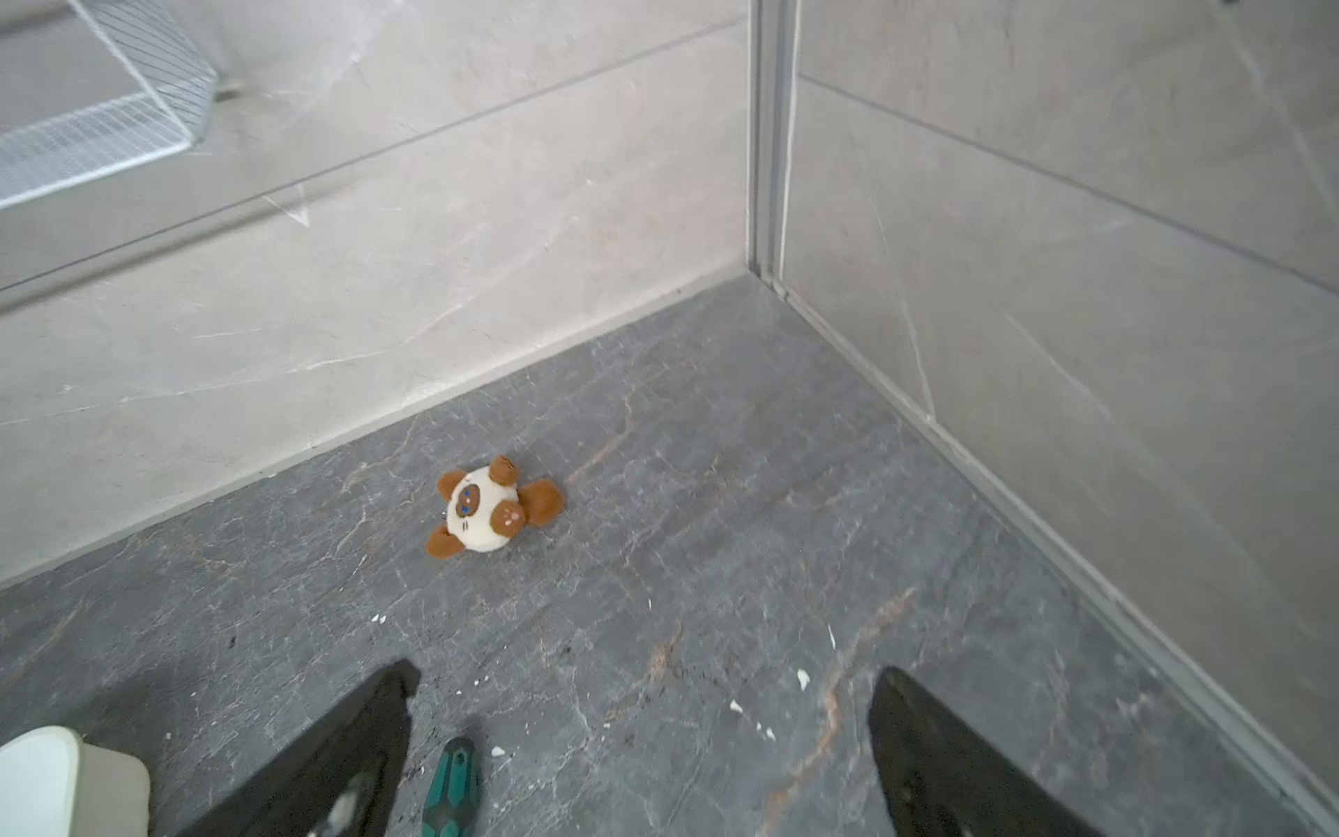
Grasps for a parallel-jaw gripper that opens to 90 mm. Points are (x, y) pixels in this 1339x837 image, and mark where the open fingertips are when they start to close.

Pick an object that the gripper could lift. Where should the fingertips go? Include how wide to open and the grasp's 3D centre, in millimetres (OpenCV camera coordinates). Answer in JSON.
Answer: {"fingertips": [[526, 558], [529, 462]], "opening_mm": 90, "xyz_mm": [-102, 74, 409]}

